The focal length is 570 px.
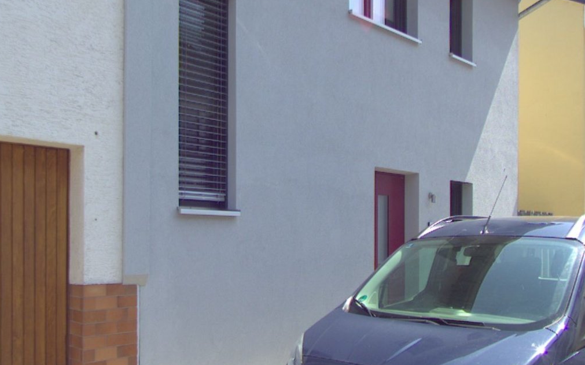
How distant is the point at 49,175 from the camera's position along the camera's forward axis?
4469 millimetres

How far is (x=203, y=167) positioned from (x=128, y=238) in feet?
4.50

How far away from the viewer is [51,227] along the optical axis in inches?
176

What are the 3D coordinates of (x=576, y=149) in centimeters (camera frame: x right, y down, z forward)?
(559, -58, 1229)

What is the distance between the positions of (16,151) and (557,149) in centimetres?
1114

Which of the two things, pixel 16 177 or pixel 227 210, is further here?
pixel 227 210

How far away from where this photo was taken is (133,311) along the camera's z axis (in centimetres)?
461

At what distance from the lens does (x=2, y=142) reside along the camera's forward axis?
421 cm

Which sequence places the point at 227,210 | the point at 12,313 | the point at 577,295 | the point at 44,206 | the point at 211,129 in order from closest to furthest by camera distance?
the point at 577,295 → the point at 12,313 → the point at 44,206 → the point at 227,210 → the point at 211,129

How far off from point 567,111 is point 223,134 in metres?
9.22

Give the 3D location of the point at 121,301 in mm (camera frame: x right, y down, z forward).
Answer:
(-1402, 933, 4521)

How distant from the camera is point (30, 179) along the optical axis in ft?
14.3

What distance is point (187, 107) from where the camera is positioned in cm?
529

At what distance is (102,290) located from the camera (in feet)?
14.5

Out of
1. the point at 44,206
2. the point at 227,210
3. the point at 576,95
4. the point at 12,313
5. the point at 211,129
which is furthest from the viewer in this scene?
the point at 576,95

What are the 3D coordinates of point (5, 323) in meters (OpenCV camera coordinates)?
(-2.19, 1.02, 4.08)

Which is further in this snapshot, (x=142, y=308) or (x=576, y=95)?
(x=576, y=95)

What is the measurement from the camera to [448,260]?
196 inches

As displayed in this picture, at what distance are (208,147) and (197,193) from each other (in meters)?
0.58

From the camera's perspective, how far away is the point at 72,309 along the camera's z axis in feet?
14.7

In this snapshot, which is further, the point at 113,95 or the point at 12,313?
the point at 113,95

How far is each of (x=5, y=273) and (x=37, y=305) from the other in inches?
14.2

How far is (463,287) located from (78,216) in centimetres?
322
